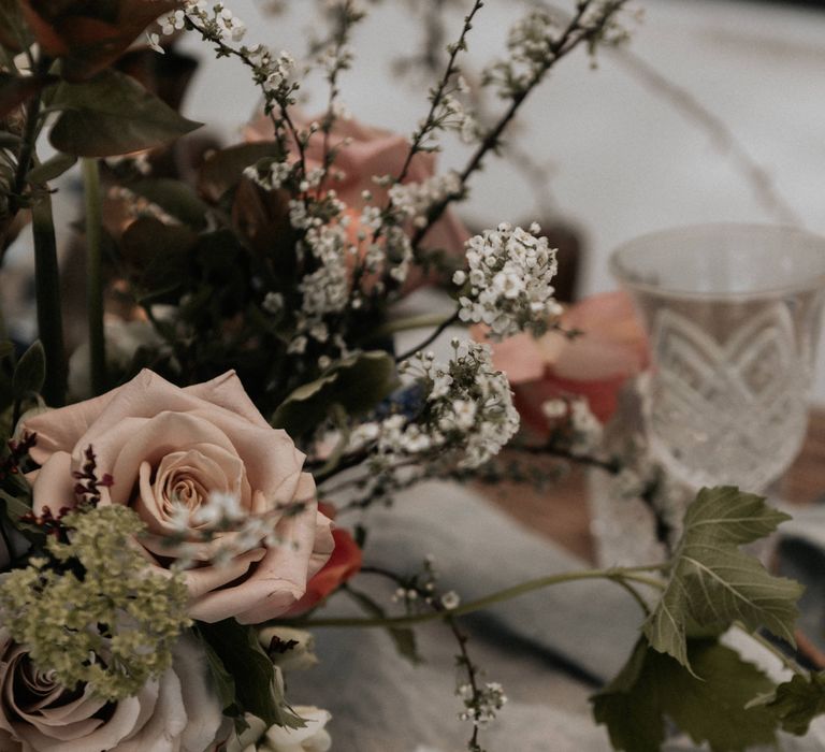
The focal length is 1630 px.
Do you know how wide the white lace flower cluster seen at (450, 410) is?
Roughly 3.8 centimeters.

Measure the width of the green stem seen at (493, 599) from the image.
Roughly 0.3 centimeters.

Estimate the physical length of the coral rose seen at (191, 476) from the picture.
Roughly 8.6 centimeters.

